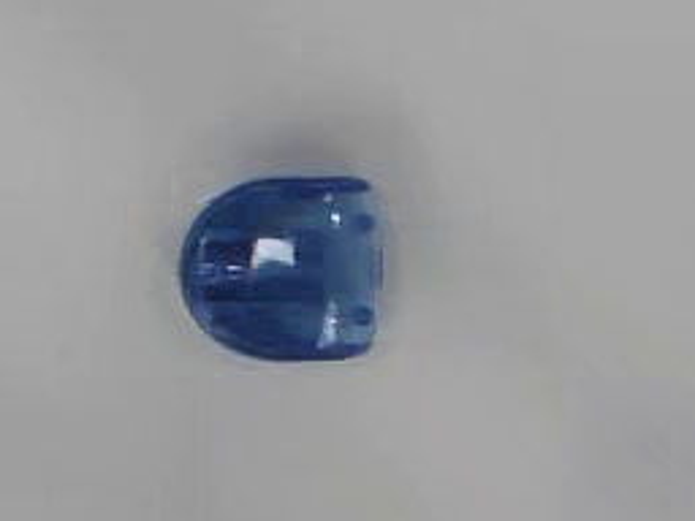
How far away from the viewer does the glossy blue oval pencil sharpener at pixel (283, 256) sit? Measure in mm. 260 mm
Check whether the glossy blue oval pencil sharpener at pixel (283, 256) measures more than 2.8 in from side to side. Nope
